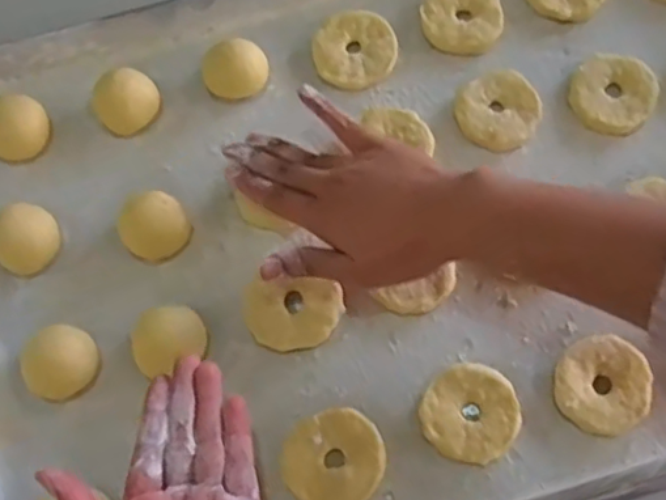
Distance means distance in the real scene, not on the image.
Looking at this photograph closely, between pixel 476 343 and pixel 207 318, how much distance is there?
172mm

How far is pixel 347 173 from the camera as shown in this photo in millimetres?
450

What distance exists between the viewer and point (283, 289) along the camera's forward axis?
0.479 metres

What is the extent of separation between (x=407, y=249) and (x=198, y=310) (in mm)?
156

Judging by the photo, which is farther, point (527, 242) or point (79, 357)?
point (79, 357)

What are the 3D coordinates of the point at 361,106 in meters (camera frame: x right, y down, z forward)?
(0.020, -0.100, 0.527)

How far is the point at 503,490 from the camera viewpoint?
436 millimetres

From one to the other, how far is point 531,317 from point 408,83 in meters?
0.188

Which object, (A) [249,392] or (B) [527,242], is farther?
(A) [249,392]

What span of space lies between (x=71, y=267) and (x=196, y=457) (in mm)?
187

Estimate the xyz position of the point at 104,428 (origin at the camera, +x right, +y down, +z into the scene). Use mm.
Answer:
(-142, 112, 472)

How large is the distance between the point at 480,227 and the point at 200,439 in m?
0.179

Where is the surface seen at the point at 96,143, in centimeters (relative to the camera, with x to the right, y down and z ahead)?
(-16.3, -7.3, 52.9)

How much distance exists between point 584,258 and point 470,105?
0.178 metres

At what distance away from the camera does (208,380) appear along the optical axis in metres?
0.396

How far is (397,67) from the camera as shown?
538 mm

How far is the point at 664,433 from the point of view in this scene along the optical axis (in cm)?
43.8

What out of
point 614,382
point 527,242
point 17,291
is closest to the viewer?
point 527,242

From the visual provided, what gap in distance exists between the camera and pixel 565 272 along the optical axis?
1.226ft

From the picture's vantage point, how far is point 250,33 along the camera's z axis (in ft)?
1.768

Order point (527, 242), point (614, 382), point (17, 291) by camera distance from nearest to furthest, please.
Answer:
point (527, 242) < point (614, 382) < point (17, 291)

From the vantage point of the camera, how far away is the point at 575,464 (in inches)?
17.27

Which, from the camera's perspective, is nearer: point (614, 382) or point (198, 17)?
point (614, 382)
